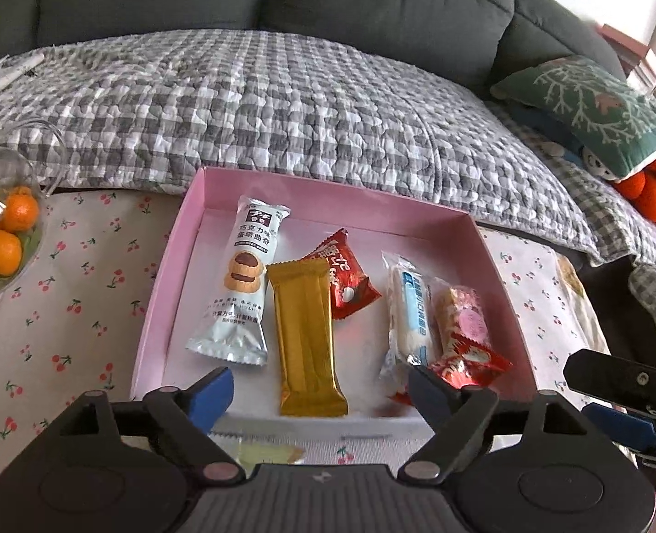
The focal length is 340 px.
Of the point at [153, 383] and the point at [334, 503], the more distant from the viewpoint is the point at [153, 383].
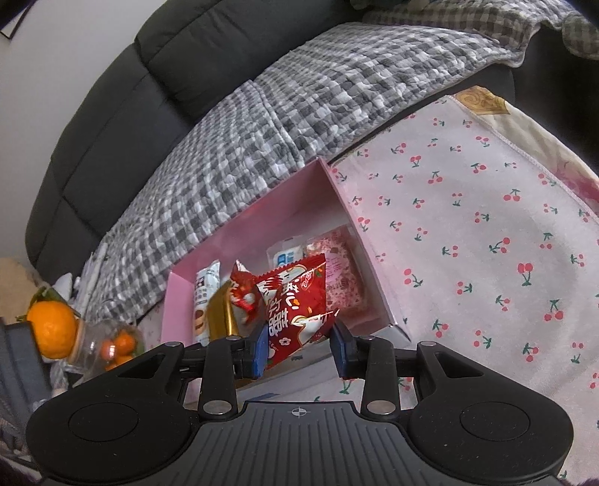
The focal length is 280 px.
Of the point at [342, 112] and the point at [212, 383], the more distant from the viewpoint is the point at [342, 112].
